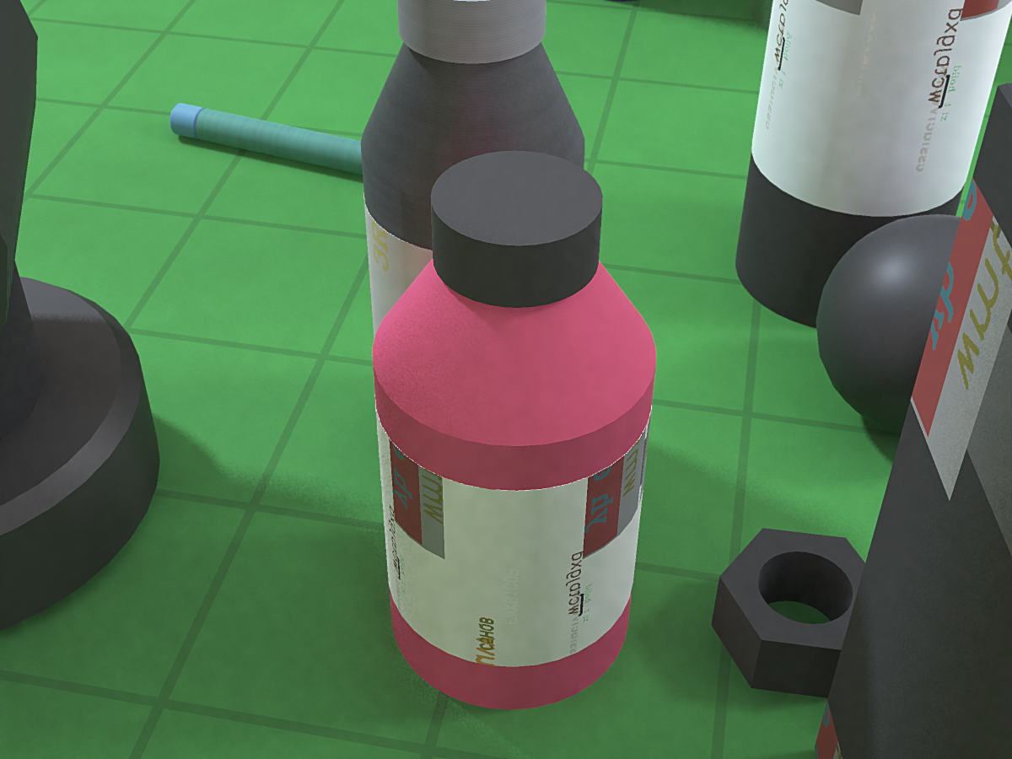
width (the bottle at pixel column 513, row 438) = 5 cm
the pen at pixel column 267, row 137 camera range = 45 cm
